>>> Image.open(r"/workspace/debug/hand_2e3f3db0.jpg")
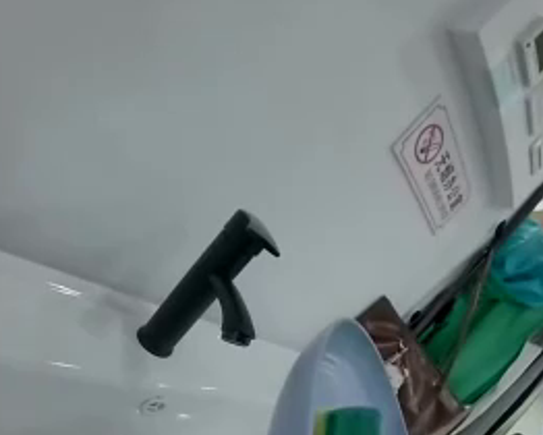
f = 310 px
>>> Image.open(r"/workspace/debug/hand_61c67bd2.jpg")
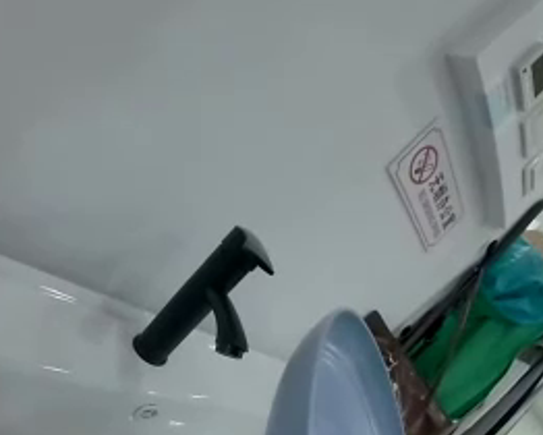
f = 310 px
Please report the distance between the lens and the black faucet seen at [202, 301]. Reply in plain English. 30.3cm from the camera.
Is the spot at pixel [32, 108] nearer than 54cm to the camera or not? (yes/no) Yes.
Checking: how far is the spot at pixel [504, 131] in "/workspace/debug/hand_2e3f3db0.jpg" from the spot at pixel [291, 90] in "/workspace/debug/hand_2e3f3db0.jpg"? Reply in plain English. They're about 38.5cm apart.
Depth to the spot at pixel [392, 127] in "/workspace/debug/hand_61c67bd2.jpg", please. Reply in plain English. 45.1cm, roughly.
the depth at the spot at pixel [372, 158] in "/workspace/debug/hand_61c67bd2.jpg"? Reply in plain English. Around 46.0cm.
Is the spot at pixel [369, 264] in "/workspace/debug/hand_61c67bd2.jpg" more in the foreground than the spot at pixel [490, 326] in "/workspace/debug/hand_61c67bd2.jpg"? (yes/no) Yes.
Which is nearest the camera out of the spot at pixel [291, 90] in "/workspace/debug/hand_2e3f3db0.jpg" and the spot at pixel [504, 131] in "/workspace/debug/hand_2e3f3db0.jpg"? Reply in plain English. Going with the spot at pixel [291, 90] in "/workspace/debug/hand_2e3f3db0.jpg".
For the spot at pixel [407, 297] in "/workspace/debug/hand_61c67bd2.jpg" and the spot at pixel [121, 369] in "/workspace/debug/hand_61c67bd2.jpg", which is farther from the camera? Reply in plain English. The spot at pixel [407, 297] in "/workspace/debug/hand_61c67bd2.jpg", I'd say.
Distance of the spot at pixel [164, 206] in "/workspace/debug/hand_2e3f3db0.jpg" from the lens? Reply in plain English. About 35.9cm.
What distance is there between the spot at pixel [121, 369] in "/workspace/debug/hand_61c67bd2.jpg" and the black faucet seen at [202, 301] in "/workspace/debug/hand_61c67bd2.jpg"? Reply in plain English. Somewhere around 11.4cm.
